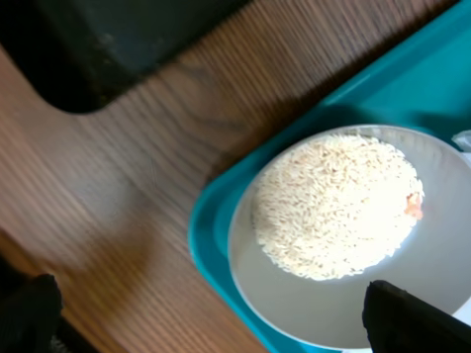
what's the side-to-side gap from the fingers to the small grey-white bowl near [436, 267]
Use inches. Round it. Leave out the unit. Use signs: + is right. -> 5
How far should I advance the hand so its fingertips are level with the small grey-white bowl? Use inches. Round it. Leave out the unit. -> 2
